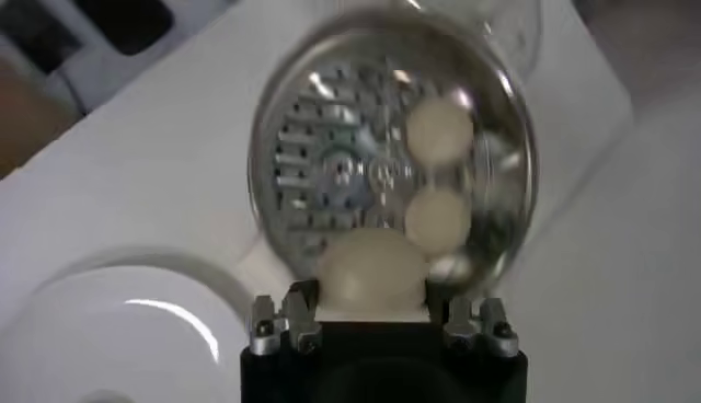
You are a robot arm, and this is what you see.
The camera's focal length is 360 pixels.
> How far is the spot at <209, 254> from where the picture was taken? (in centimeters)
48.6
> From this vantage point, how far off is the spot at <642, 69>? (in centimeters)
82.5
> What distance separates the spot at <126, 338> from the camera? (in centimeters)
45.5
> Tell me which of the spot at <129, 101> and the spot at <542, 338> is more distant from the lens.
spot at <542, 338>
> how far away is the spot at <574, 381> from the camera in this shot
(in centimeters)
55.9
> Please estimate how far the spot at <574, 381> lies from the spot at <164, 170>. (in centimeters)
68.4
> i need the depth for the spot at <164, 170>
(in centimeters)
47.0
